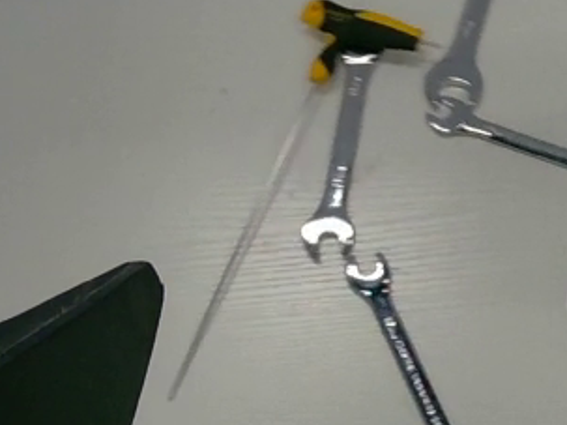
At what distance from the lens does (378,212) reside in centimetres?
41.9

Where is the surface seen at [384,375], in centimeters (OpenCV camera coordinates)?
(5.5, 8.7, 38.9)

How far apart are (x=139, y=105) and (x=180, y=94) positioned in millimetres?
26

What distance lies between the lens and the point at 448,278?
39.9 centimetres

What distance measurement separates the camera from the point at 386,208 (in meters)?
0.42

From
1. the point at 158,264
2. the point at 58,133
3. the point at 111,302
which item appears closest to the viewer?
the point at 111,302

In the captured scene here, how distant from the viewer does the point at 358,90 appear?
0.45m

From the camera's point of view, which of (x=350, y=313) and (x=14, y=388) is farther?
(x=350, y=313)

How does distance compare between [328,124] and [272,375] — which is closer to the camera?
[272,375]

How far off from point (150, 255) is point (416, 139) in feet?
0.55

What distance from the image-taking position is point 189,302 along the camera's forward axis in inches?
16.67

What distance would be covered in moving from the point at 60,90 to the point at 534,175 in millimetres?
299

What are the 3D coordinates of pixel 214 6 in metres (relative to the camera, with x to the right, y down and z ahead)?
(-0.044, -0.134, 0.484)

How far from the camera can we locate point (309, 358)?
1.313 feet

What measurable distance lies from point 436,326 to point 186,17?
0.839ft

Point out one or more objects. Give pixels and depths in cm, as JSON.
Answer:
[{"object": "small wrenches", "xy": [418, 382], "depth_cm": 38.2}]

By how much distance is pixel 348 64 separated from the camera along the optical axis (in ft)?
1.48

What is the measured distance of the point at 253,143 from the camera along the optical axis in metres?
0.45
